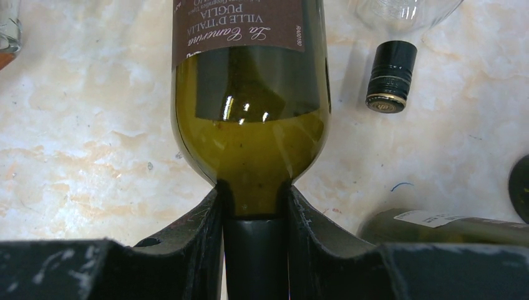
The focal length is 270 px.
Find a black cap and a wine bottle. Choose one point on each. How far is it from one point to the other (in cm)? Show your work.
Black cap: at (392, 71), depth ≈ 19.3 cm
Wine bottle: at (250, 109), depth ≈ 9.9 cm
Difference across the image ≈ 10.6 cm
Depth difference = 19.3 − 9.9 = 9.4 cm
Total distance = √(difference across the image² + depth difference²) = √(10.6² + 9.4²) = 14.2 cm
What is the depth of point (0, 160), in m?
0.207
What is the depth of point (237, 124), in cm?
10.1
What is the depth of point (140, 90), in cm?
22.3
